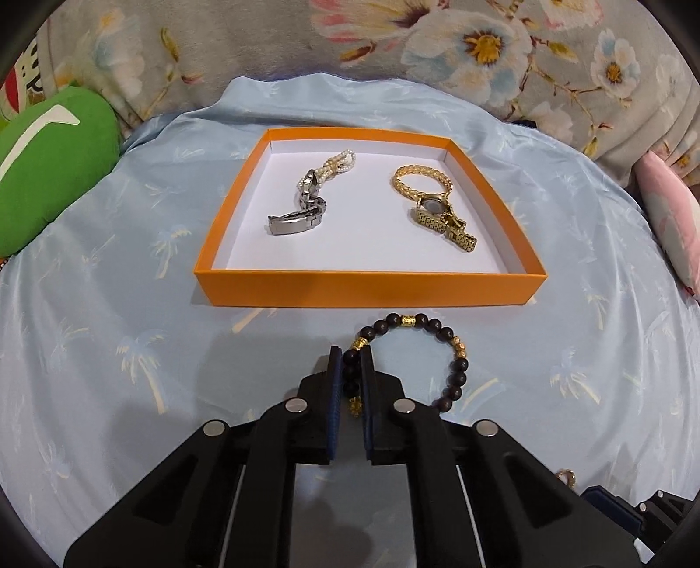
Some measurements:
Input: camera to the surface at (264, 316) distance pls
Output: 141 mm from the camera.
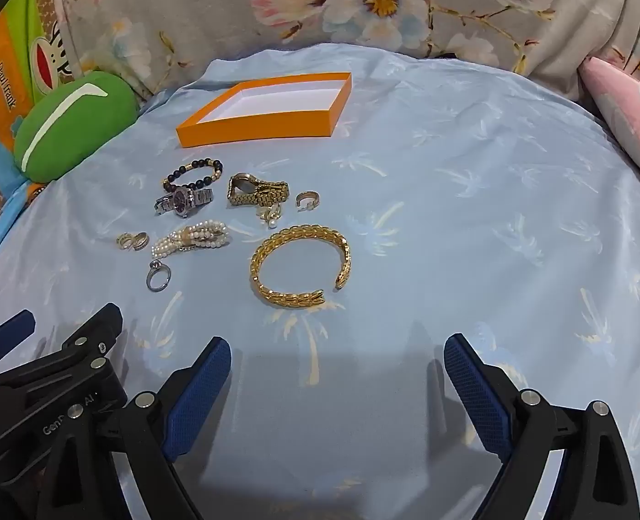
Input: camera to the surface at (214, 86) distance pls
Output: 475 mm from the camera.
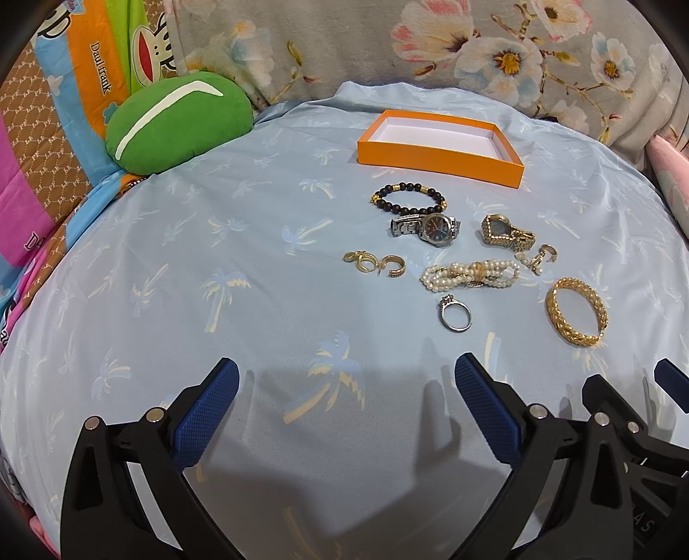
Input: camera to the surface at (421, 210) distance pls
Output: 218 mm from the camera.
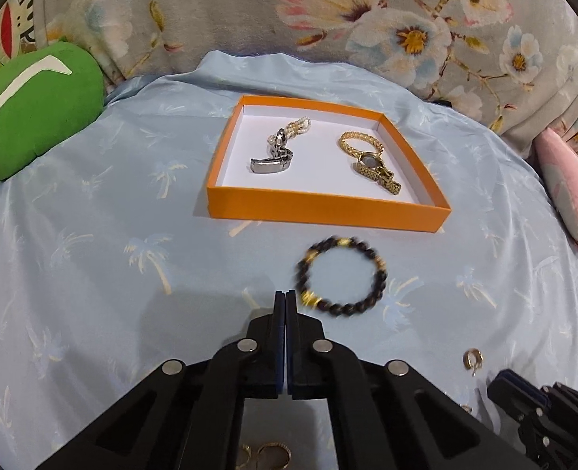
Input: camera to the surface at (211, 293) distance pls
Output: 141 mm from the camera.
